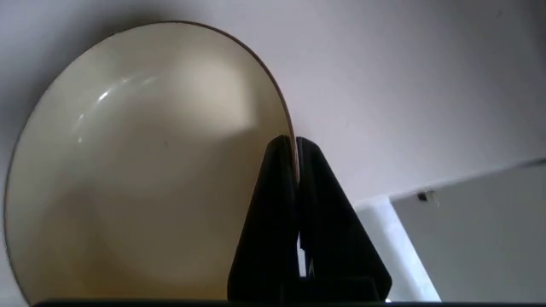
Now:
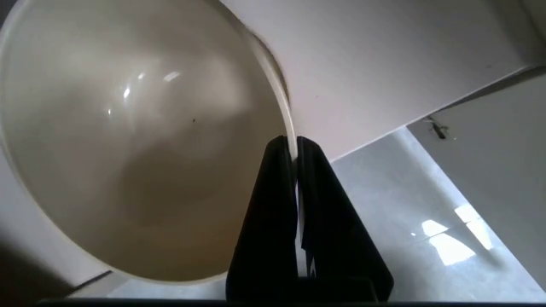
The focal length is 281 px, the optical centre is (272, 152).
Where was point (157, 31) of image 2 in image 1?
out of view
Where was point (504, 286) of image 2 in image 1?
out of view
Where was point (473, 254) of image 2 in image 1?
out of view
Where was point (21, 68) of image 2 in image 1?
out of view
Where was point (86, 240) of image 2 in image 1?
out of view
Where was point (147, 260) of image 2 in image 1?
out of view
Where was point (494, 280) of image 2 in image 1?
out of view
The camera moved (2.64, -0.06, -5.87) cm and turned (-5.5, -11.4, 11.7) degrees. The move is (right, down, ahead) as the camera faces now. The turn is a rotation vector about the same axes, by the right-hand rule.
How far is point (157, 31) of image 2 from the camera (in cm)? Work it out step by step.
Same point in image 1: out of view, so can't triangulate
Depth ~ 15.7 cm
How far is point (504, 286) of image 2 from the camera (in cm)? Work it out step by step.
Same point in image 1: out of view, so can't triangulate
Depth ~ 58.6 cm
